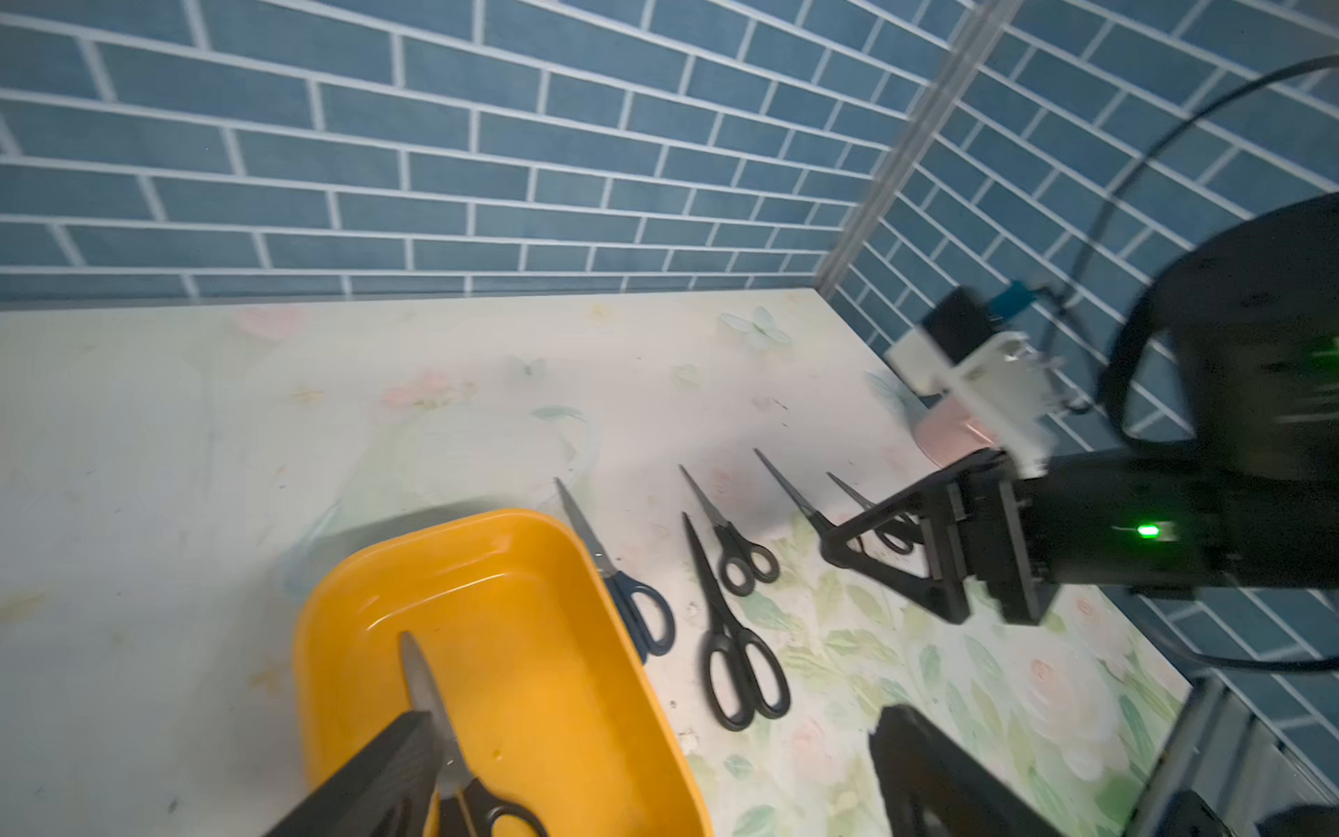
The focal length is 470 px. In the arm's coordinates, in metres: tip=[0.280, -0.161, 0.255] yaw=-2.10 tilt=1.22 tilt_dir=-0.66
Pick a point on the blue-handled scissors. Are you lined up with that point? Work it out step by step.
Blue-handled scissors: pixel (634, 588)
Going straight down, the gripper lands at: (517, 830)
Offset right in the image ~ 0.065 m
Offset up in the image ~ 0.147 m
Image right, in the arm's axes = (cos(yaw), sin(yaw)) = (cos(-2.10), sin(-2.10)) = (-0.505, -0.863)
Image up, in the arm's axes = (-sin(yaw), cos(yaw)) = (0.863, -0.505)
Move = offset right * image right + offset up * image up = 0.065 * (-0.505, -0.863) + 0.147 * (0.863, -0.505) = (0.094, -0.130) m
Goal = tip + move = (0.280, -0.161) + (0.094, -0.130) = (0.374, -0.291) m
Distance to move = sqrt(0.094**2 + (-0.130)**2) = 0.160 m
Lined up (within 0.02 m)? 0.160 >= 0.02, so no
